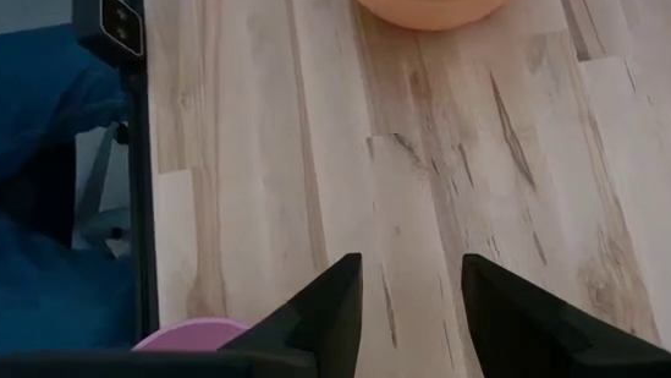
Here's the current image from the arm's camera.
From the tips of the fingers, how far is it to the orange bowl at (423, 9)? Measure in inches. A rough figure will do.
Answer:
8
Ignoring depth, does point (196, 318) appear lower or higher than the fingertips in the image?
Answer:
lower
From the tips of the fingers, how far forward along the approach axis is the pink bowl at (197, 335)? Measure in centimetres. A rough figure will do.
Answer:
10
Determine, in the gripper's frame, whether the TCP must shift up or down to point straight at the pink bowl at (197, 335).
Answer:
down
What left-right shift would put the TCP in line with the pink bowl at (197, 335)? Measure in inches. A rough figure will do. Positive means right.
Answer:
-5
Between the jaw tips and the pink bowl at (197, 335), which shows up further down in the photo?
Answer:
the pink bowl at (197, 335)
